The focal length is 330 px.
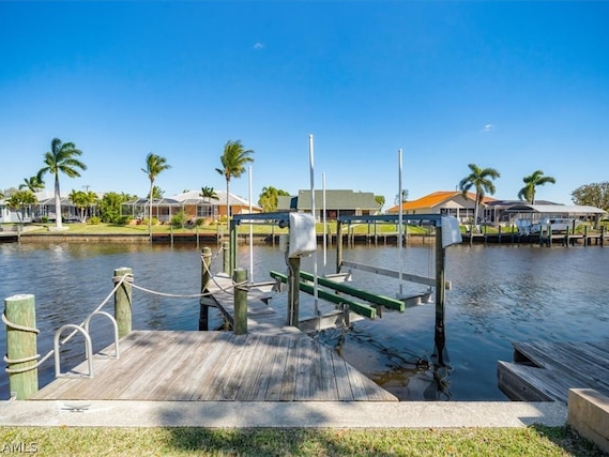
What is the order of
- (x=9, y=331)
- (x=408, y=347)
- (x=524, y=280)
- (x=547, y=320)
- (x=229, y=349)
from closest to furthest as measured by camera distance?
(x=9, y=331)
(x=229, y=349)
(x=408, y=347)
(x=547, y=320)
(x=524, y=280)

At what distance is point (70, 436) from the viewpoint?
3.31 meters

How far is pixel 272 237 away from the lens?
36.8 metres

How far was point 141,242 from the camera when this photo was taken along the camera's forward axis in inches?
1495

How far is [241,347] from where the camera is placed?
5.69 metres

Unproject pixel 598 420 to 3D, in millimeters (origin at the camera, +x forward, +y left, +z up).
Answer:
(3173, -2812, -1832)

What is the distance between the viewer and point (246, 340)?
5.97 m

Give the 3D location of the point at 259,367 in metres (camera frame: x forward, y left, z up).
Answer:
(4.88, 0.66, -2.05)

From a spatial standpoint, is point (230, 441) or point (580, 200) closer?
point (230, 441)

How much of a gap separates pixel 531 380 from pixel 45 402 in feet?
22.3

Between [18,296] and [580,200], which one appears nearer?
[18,296]

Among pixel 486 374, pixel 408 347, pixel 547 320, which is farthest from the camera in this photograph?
pixel 547 320

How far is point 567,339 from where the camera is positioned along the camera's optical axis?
939 centimetres

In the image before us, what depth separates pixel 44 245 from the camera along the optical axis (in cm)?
3393

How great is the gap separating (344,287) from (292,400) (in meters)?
4.99

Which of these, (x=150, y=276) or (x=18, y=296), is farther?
(x=150, y=276)

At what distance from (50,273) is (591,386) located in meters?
23.7

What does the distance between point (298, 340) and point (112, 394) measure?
294cm

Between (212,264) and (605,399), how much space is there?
21.1 meters

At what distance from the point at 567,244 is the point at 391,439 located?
4685 centimetres

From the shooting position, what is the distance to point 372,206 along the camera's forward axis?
172ft

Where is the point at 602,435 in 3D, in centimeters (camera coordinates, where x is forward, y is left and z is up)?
(313, -281, -195)

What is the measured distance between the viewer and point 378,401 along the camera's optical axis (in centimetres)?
397
